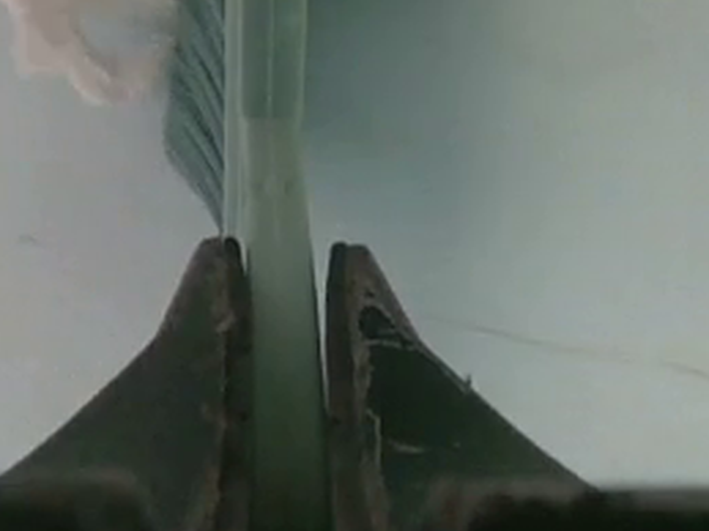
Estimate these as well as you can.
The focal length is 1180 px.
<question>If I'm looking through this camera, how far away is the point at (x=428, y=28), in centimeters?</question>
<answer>Around 23.9 cm.</answer>
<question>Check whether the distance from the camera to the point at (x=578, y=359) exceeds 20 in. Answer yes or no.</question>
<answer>No.</answer>
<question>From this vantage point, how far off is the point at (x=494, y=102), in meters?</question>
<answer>0.236 m.</answer>
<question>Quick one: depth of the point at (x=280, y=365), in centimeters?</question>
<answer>Roughly 10.0 cm from the viewpoint.</answer>
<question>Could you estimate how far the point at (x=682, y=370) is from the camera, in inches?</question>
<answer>9.1 in, roughly.</answer>
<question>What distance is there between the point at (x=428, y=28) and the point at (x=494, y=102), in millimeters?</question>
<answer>Straight line: 21 mm.</answer>
